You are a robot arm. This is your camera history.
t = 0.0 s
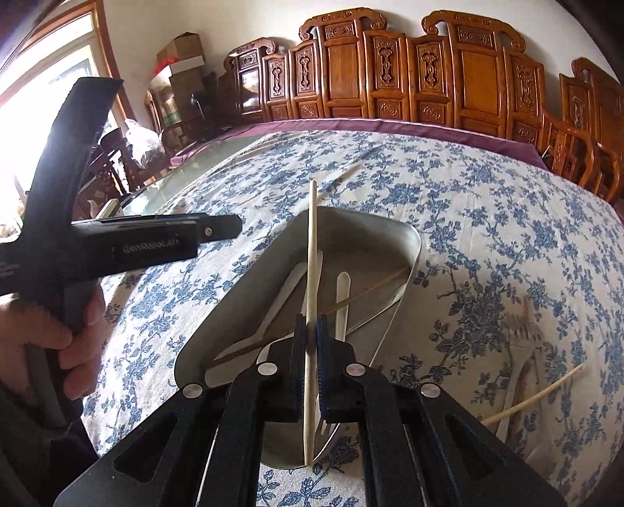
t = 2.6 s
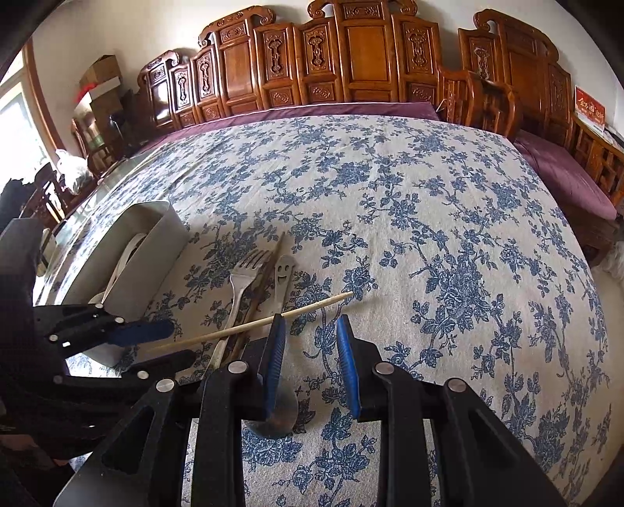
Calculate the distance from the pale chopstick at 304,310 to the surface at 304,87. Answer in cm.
As the crow flies, the pale chopstick at 304,310 to the surface at 304,87 is 120.2 centimeters.
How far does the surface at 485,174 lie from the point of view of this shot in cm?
Along the camera's viewing axis, the surface at 485,174 is 28.0 centimeters out.
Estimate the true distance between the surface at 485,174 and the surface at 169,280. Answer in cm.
The direct distance between the surface at 485,174 and the surface at 169,280 works out to 46.1 centimeters.
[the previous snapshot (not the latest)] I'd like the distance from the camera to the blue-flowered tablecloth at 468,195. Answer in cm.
Along the camera's viewing axis, the blue-flowered tablecloth at 468,195 is 29.6 centimeters out.
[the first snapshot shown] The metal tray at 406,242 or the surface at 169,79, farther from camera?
Between the surface at 169,79 and the metal tray at 406,242, the one that lies farther from the camera is the surface at 169,79.
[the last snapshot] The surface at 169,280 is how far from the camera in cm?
The camera's distance to the surface at 169,280 comes out to 24.1 centimeters.
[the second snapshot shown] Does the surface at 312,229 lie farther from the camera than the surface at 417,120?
No.
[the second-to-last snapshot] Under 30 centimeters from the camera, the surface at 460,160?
No.
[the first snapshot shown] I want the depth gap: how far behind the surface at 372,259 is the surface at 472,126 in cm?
The offset in depth of the surface at 472,126 relative to the surface at 372,259 is 54.0 centimeters.
